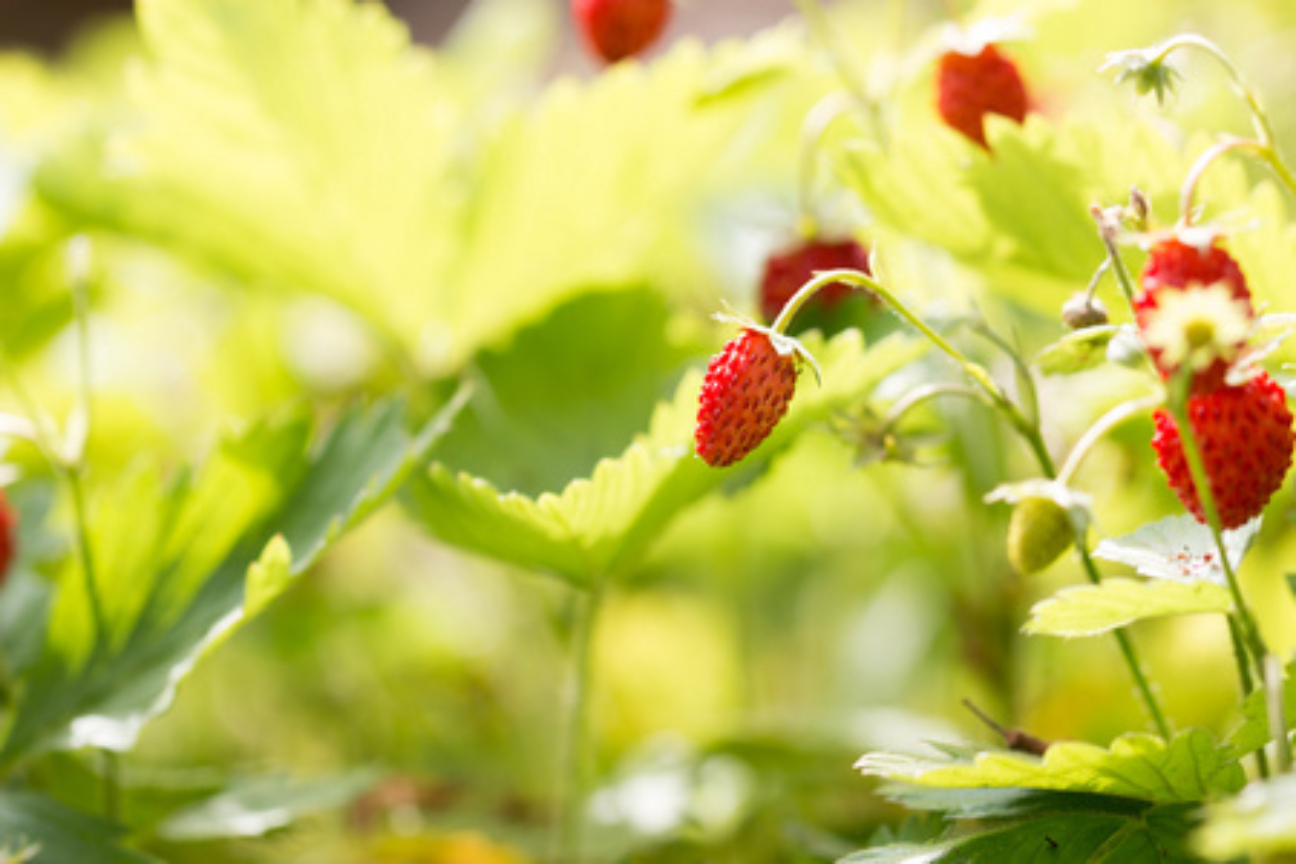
which is deeper the strawberry stem located at (1015,421) or the white flower located at (1199,326)
My answer is the strawberry stem.
I'm curious how wide the red strawberry located at (1188,277) is.
My estimate is 11 millimetres.
What does the white flower located at (1199,326) measure across?
It measures about 10 millimetres.
How far are the strawberry stem located at (1015,421) and the wild strawberry located at (1193,309) from each other?
~41 millimetres
open gripper how much for the wild strawberry located at (1193,309)?
Maybe 11 millimetres.
